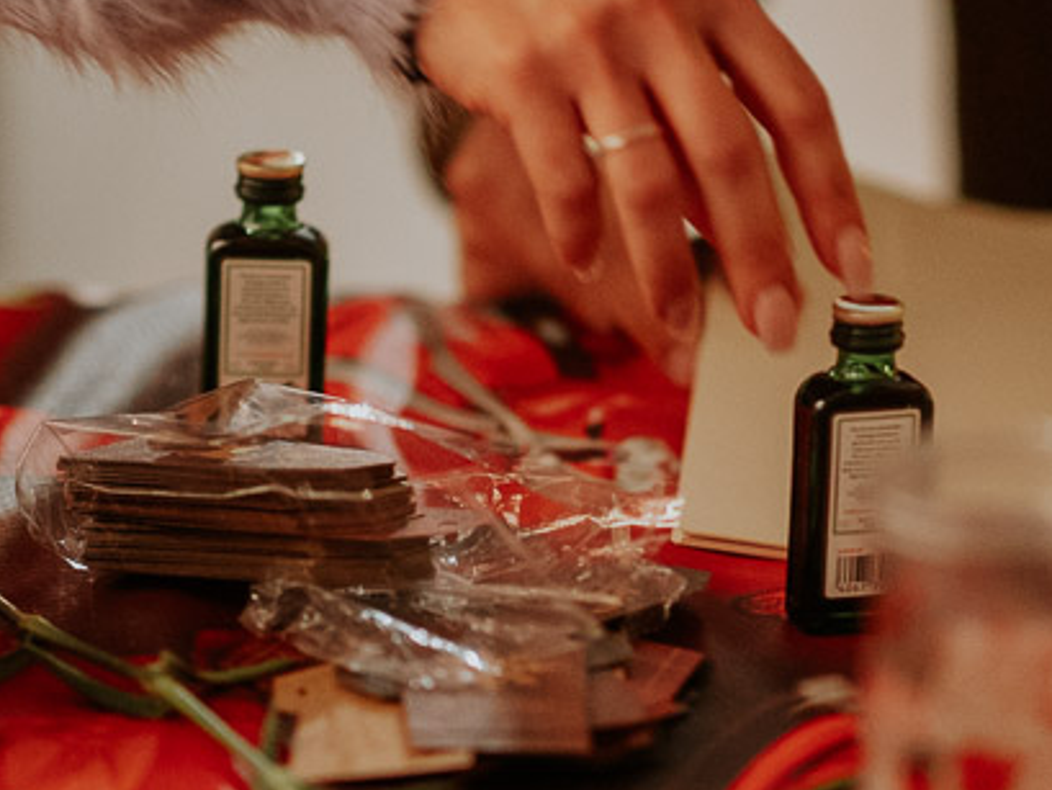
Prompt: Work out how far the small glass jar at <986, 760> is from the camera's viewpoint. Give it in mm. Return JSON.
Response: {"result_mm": 789}

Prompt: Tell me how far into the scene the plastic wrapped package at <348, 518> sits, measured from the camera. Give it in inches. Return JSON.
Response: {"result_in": 39.0}

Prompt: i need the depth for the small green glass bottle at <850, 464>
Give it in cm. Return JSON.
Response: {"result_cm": 97.7}

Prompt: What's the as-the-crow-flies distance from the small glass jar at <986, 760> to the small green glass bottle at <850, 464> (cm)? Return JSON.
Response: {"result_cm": 19.5}

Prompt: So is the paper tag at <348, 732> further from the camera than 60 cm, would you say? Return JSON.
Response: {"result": true}

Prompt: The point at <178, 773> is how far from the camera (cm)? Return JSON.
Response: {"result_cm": 90.4}

